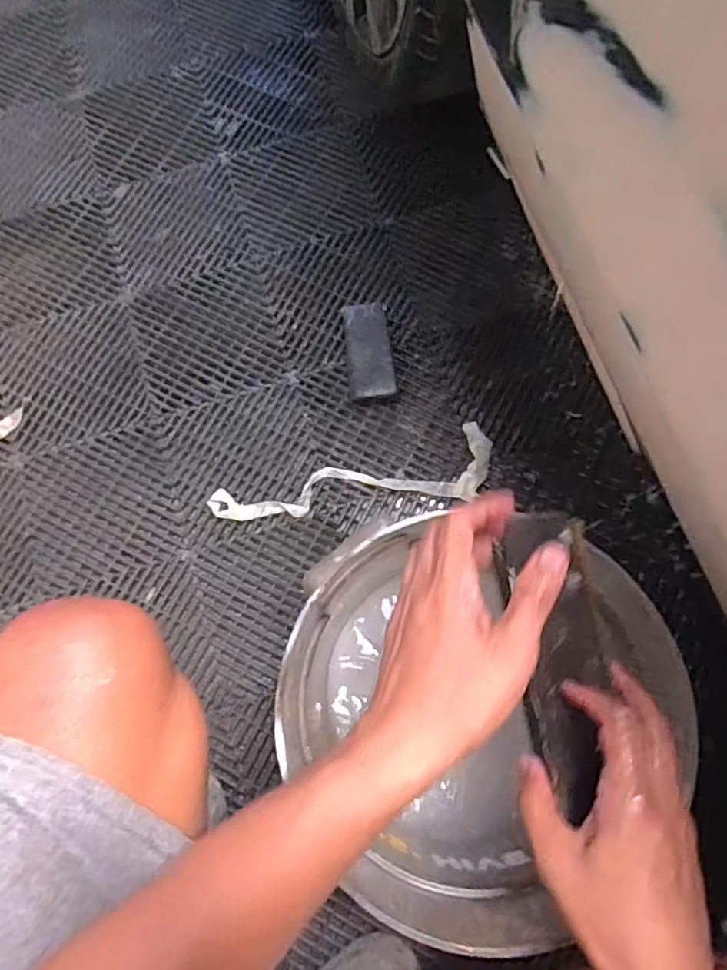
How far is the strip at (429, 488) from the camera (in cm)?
81.1
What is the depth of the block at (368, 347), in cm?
84.3
